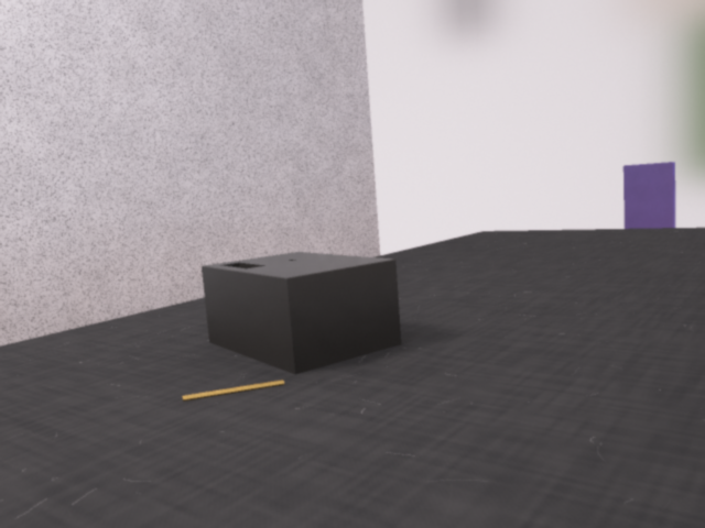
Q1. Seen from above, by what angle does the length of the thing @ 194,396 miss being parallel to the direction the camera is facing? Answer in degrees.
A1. 74

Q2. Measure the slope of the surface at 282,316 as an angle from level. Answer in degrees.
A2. 90

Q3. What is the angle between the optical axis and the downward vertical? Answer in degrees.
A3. 83

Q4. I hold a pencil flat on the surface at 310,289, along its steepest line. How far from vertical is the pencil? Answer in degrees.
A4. 0

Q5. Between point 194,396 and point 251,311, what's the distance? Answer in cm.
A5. 8

